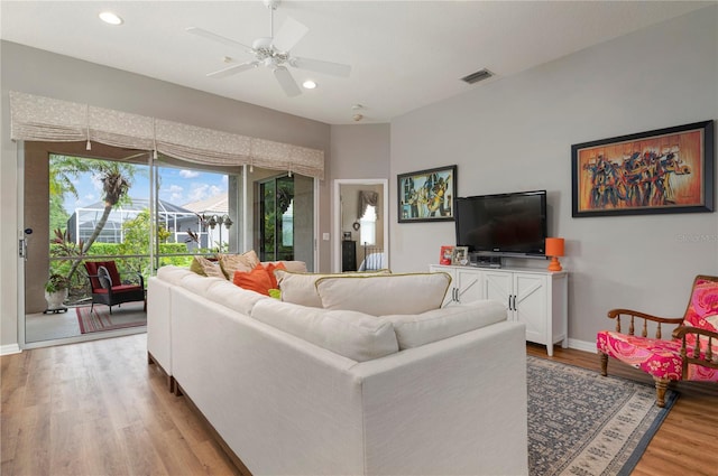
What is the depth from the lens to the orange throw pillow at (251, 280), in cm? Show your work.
Edge pixels: (233, 273), (275, 285)
Real size across the line of sight ~ 34.3 cm
Size in pixels = sqrt((275 - 233)**2 + (285 - 273)**2) = 44 px
Focal length ~ 360 px
Distance from the camera = focal length * real size / size in pixels = 360 * 34.3 / 44 = 280.6 cm
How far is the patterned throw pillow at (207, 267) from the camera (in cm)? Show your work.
Edge pixels: (189, 267), (225, 278)
Real size across the line of sight ~ 31.8 cm
Size in pixels = sqrt((225 - 189)**2 + (278 - 267)**2) = 38 px
Distance from the camera = focal length * real size / size in pixels = 360 * 31.8 / 38 = 301.3 cm
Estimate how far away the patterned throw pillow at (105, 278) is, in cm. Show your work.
Edge pixels: (101, 266), (108, 290)
Real size across the line of sight ~ 29.1 cm
Size in pixels = sqrt((108 - 101)**2 + (290 - 266)**2) = 25 px
Distance from the camera = focal length * real size / size in pixels = 360 * 29.1 / 25 = 419.0 cm
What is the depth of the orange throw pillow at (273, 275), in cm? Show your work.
Edge pixels: (275, 261), (275, 289)
Real size across the line of sight ~ 23.6 cm
Size in pixels = 289 - 261 = 28 px
Distance from the camera = focal length * real size / size in pixels = 360 * 23.6 / 28 = 303.4 cm
